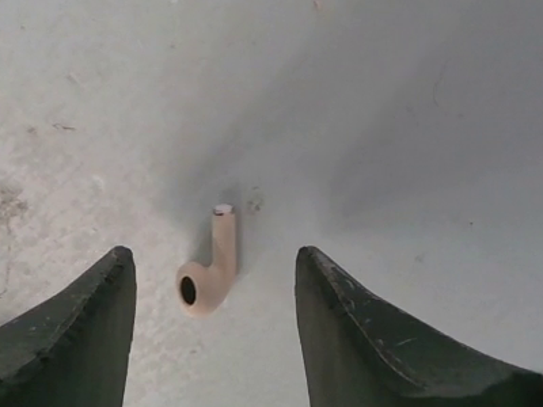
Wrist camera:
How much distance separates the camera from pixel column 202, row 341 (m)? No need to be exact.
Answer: 0.18
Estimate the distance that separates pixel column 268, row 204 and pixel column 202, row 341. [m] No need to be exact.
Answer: 0.05
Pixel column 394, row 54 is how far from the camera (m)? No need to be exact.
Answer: 0.14
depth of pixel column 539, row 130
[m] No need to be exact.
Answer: 0.15
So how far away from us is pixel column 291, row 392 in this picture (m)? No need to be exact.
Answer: 0.18
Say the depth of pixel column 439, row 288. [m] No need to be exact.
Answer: 0.17
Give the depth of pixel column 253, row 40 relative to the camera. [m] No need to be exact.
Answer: 0.14
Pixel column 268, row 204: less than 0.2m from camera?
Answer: yes
